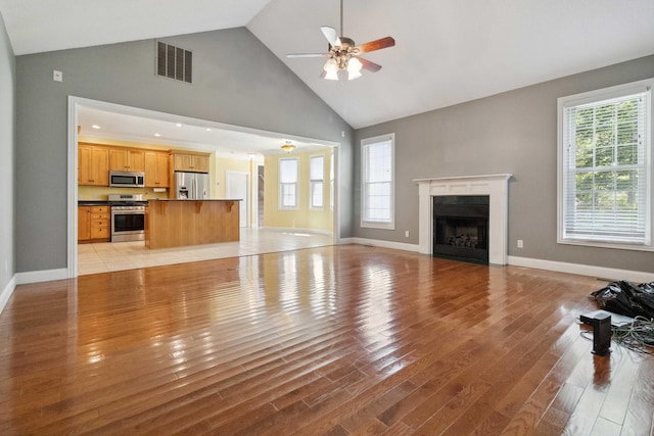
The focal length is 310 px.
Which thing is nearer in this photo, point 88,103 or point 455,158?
point 88,103

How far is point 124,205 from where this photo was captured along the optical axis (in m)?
7.99

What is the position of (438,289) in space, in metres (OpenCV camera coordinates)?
(1.32, 0.84, 3.70)

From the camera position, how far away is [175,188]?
9.11 meters

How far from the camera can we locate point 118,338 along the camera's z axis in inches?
91.8

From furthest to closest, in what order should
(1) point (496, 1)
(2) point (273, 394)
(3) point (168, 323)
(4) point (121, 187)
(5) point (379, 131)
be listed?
(4) point (121, 187)
(5) point (379, 131)
(1) point (496, 1)
(3) point (168, 323)
(2) point (273, 394)

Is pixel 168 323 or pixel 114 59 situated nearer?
pixel 168 323

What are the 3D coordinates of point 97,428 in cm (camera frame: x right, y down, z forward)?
(-101, 93, 138)

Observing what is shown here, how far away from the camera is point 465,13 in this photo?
13.5 feet

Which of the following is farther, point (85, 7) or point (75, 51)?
point (75, 51)

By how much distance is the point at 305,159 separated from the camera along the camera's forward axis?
1045cm

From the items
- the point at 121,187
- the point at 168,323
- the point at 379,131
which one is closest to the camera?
the point at 168,323

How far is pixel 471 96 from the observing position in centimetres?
546

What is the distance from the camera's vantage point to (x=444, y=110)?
596 cm

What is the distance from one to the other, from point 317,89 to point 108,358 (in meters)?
6.13

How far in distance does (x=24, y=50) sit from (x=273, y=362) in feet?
15.4

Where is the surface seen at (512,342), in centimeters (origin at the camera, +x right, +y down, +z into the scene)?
(135, 91, 228)

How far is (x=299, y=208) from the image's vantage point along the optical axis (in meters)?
10.6

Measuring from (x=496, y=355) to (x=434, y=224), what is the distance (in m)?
4.21

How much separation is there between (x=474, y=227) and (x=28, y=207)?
656 centimetres

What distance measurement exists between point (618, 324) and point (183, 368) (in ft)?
11.1

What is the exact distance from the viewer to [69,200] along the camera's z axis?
13.6 feet

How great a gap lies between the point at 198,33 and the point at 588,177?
6.31 m
